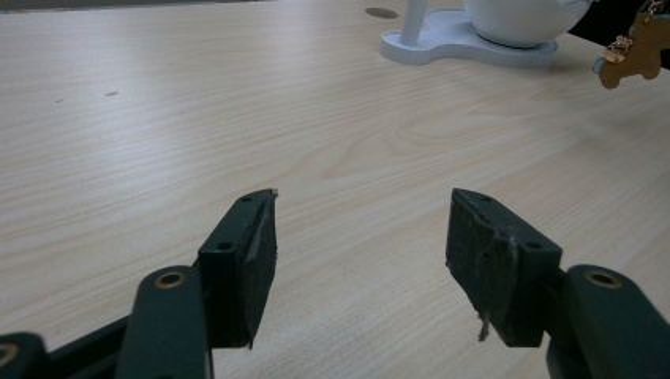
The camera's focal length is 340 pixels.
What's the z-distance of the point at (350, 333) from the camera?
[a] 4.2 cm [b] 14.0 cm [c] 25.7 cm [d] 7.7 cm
[b] 14.0 cm

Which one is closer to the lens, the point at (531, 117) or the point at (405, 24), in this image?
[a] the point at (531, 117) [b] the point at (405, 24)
[a] the point at (531, 117)

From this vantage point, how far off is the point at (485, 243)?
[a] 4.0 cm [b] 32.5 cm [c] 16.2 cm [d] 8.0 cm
[d] 8.0 cm

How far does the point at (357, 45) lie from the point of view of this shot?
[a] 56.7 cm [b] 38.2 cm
[b] 38.2 cm

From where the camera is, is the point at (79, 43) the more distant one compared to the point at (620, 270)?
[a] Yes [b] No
[a] Yes

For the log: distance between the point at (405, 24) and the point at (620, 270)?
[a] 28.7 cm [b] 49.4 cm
[a] 28.7 cm

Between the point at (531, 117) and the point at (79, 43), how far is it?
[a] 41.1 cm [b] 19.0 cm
[a] 41.1 cm

